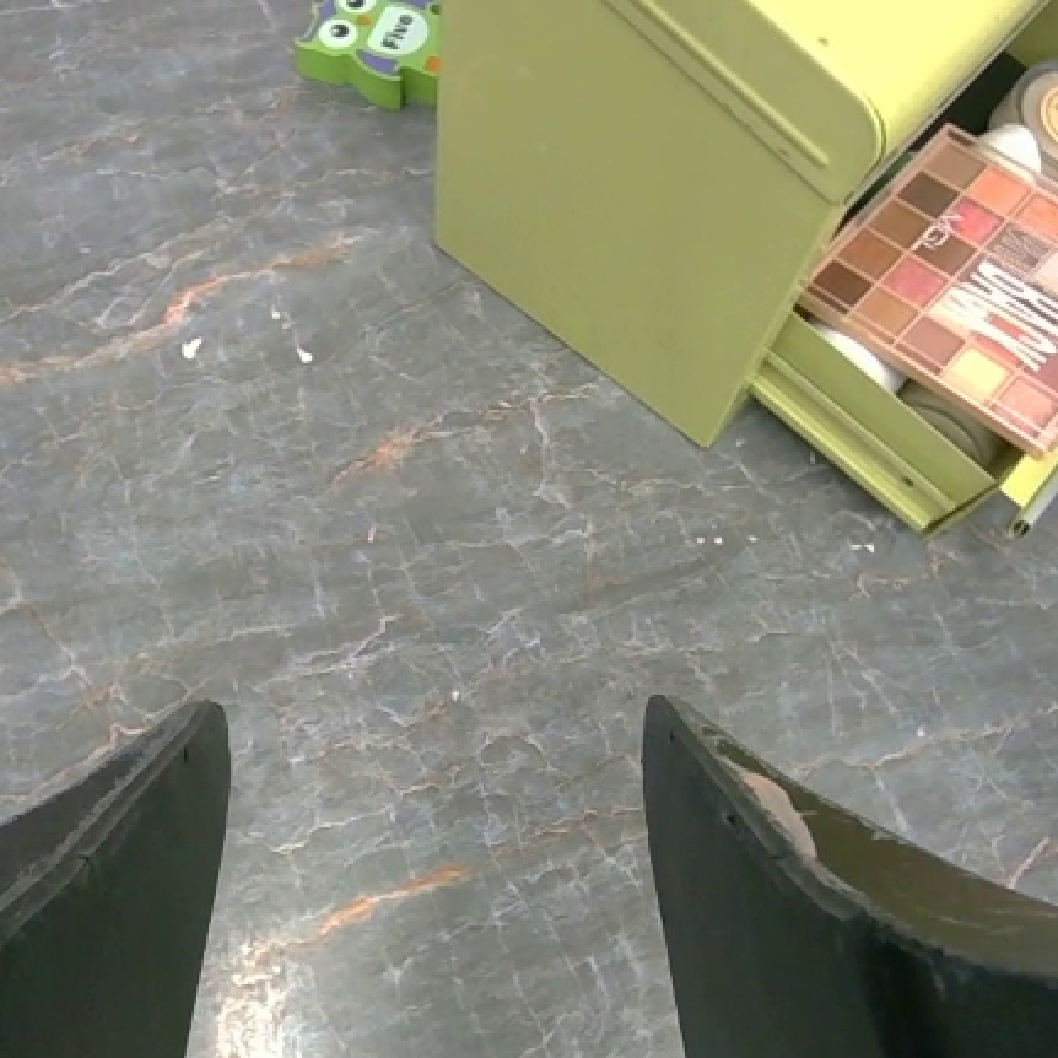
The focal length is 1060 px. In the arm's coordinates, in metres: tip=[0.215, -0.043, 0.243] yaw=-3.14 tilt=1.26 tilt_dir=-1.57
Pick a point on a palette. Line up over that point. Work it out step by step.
Palette: at (990, 283)
Going straight down, the gripper lands at: (426, 898)
Offset right in the image ≈ 0.203 m
Offset up in the image ≈ 0.207 m
Image right, in the arm's axes = (cos(yaw), sin(yaw)) = (cos(-3.14), sin(-3.14)) = (-1.000, -0.002)
Image up, in the arm's axes = (-sin(yaw), cos(yaw)) = (0.002, -1.000)
Move = offset right * image right + offset up * image up = 0.203 * (-1.000, -0.002) + 0.207 * (0.002, -1.000) = (-0.203, -0.207) m
New position = tip + move = (0.215, -0.043) + (-0.203, -0.207) = (0.012, -0.250) m
Distance to move = sqrt((-0.203)^2 + (-0.207)^2) = 0.290 m
Lined up already (within 0.02 m)? 0.290 >= 0.02, so no
